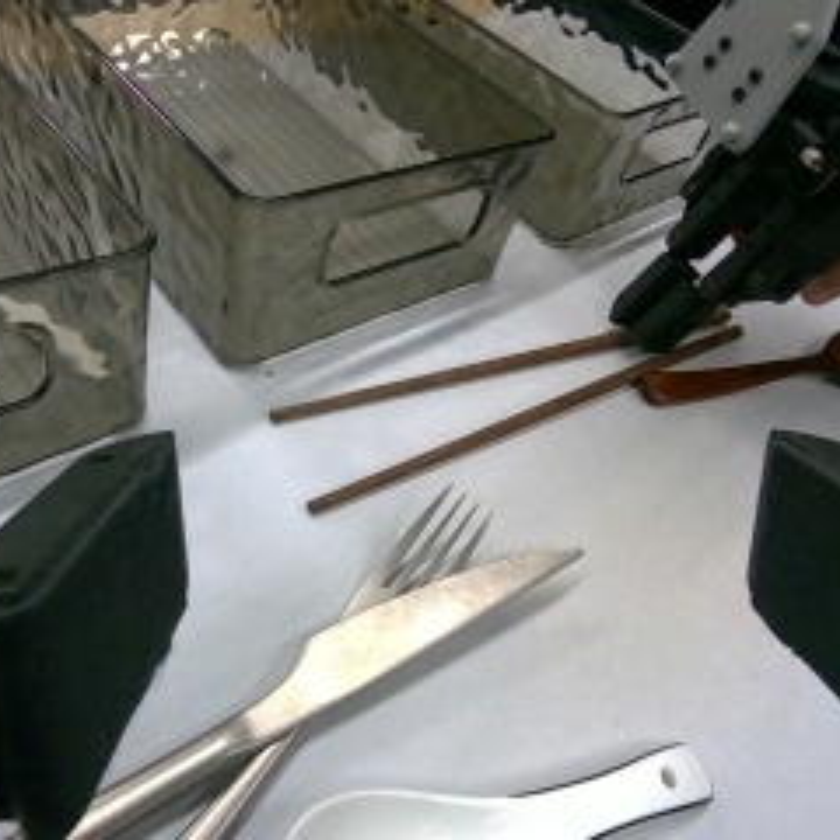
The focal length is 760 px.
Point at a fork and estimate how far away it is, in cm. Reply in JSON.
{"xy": [418, 561], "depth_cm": 25.0}
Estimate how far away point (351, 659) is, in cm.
21.5
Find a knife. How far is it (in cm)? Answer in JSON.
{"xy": [376, 638], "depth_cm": 22.1}
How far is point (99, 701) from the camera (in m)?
0.075
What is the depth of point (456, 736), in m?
0.218
